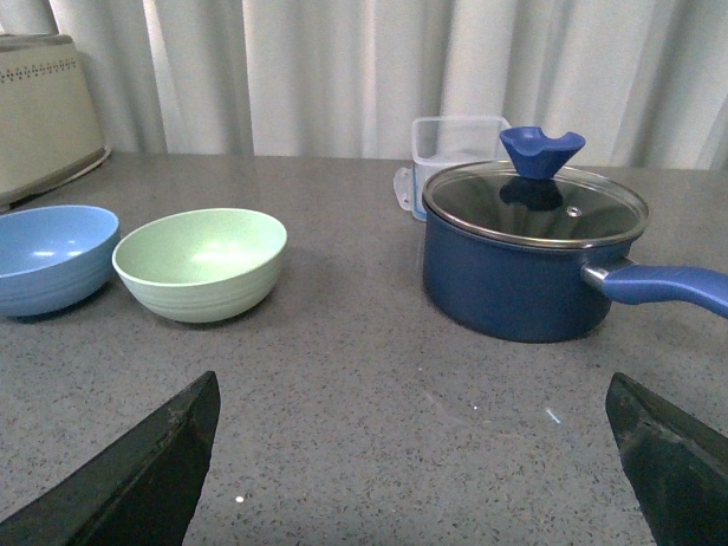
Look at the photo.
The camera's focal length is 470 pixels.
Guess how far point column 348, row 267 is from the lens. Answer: 46.2 centimetres
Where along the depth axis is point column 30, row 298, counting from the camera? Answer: 35.8 centimetres
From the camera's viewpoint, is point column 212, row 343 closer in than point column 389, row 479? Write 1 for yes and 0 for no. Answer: 0
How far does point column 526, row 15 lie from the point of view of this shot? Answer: 65.7 centimetres
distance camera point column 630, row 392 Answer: 9.2 centimetres
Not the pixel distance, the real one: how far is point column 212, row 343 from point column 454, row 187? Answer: 23.2 centimetres
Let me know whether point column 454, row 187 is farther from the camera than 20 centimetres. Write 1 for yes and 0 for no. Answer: 1
